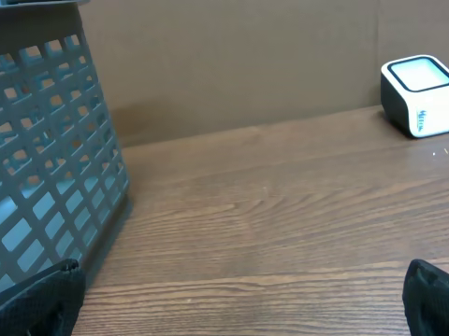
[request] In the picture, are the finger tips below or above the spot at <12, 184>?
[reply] Below.
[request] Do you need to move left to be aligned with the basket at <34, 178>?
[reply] yes
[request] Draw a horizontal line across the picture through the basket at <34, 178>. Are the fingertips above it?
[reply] No.
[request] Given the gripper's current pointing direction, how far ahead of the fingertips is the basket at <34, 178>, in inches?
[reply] 6.6 inches forward.
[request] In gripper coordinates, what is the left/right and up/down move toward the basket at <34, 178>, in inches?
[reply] 7.3 inches left, 2.2 inches down.
